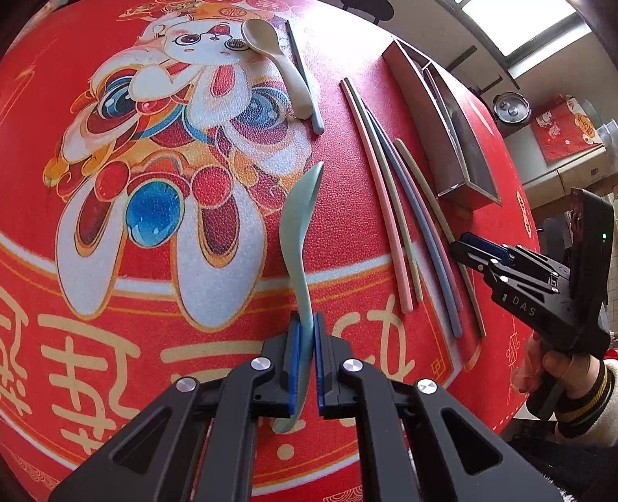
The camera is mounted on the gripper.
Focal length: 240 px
The estimated depth of the point at [165, 275] from the camera is 0.11 m.
In camera coordinates, the point at [197, 353] has a depth of 0.10 m.
Looking at the point at [282, 408] and the point at [276, 453], the camera sits closer to the point at [282, 408].
The direct distance between the point at [282, 408] and the point at [469, 299] works out to 0.22 m.
Between the point at [176, 326] and the point at [469, 299], the object deeper in the scene is the point at [469, 299].
The point at [276, 453] lies at a distance from the point at [176, 326] of about 0.09 m.
